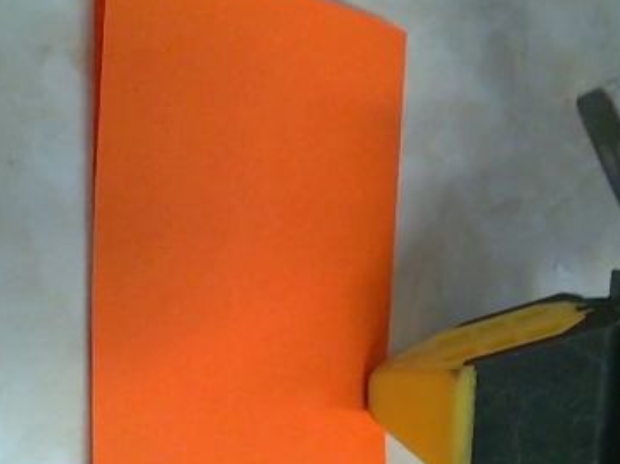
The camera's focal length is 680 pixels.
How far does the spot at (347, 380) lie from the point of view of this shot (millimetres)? 200
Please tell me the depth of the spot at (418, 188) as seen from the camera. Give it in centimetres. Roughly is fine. 22
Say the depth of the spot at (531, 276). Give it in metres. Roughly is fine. 0.27
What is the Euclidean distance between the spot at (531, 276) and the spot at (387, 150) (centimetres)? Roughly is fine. 9
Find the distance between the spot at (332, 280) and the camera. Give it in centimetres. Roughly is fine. 20
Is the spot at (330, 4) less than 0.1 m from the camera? no
